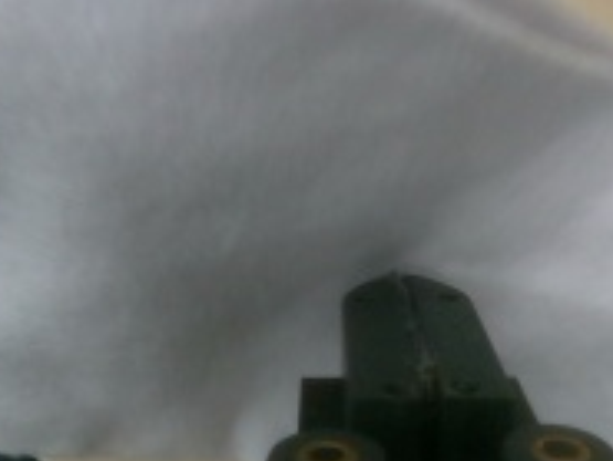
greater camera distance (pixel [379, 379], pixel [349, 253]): Pixel [349, 253]
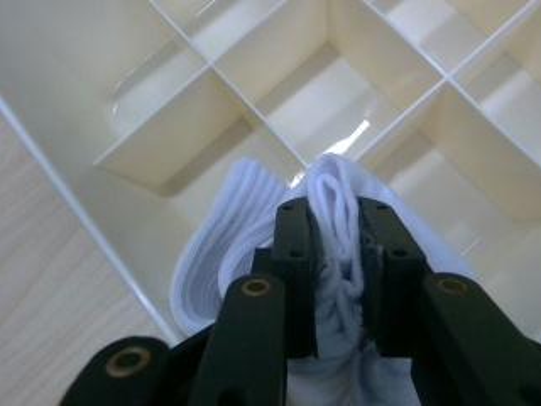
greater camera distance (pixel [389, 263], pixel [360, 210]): Pixel [360, 210]
